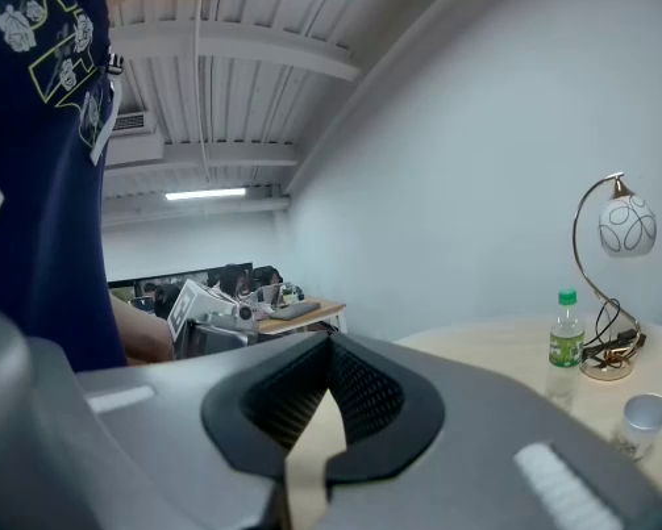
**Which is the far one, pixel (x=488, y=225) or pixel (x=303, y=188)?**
Pixel (x=303, y=188).

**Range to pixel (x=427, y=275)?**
~133.1 cm.

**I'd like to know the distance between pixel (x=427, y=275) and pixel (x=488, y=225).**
~53.3 cm.

